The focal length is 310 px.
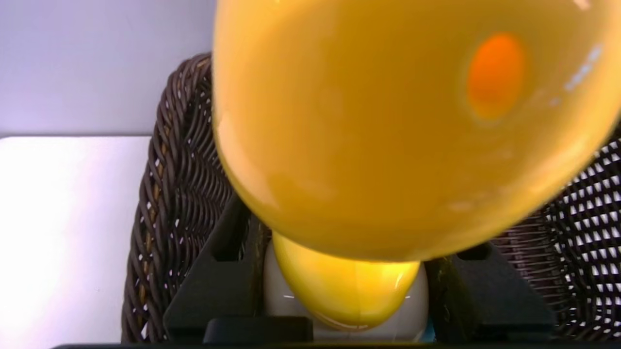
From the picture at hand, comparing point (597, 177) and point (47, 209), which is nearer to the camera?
point (597, 177)

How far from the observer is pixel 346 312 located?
3.20 inches

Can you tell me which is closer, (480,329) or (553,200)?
(480,329)

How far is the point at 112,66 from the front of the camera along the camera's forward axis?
0.219 meters

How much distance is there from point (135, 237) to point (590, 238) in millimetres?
280

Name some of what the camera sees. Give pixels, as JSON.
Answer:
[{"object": "toy", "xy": [387, 120]}]

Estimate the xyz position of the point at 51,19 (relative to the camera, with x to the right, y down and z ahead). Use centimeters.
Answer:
(-15.3, -9.3, 18.4)

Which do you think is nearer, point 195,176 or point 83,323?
point 195,176

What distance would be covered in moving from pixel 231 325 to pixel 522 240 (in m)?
0.248

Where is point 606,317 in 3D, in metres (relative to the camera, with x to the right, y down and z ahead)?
(0.188, 0.089, 0.197)

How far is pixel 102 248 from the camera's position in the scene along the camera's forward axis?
254 millimetres

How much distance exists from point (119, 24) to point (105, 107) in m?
0.097

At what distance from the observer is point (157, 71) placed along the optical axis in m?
0.224

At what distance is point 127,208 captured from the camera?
26.7 cm

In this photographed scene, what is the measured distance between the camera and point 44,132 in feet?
0.956

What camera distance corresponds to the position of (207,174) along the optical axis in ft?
0.635

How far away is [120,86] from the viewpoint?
0.237m

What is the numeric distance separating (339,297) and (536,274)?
22.0 centimetres
